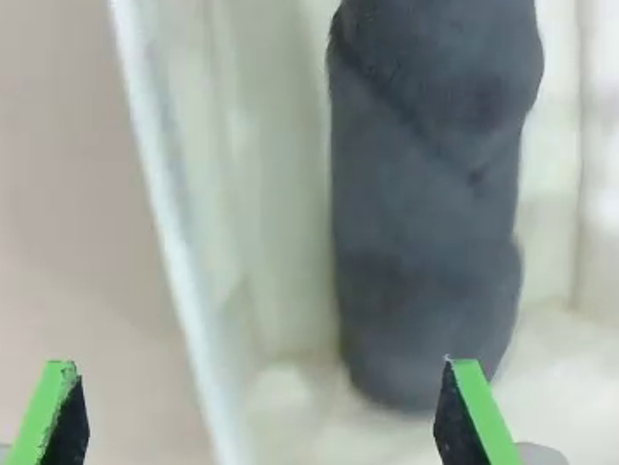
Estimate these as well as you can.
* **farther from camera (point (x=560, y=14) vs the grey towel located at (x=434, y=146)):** point (x=560, y=14)
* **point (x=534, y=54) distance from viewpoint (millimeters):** 210
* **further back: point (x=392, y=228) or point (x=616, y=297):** point (x=616, y=297)
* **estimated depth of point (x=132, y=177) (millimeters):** 275
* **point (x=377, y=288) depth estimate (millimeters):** 239
